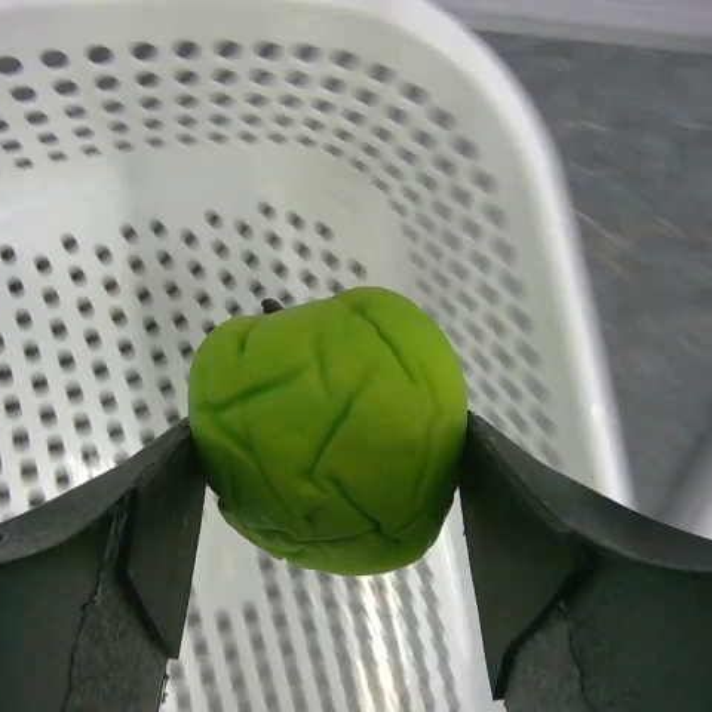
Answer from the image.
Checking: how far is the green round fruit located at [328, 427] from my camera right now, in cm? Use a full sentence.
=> Relative to the camera, the green round fruit located at [328, 427] sits at a depth of 11.6 centimeters.
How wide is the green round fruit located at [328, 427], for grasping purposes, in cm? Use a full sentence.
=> The green round fruit located at [328, 427] is roughly 5.9 centimeters across.
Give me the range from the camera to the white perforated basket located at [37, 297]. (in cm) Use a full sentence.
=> The white perforated basket located at [37, 297] appears at a camera distance of 20.9 centimeters.
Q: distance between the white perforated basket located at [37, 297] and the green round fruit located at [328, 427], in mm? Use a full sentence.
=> The vector from the white perforated basket located at [37, 297] to the green round fruit located at [328, 427] has a length of 146 millimeters.
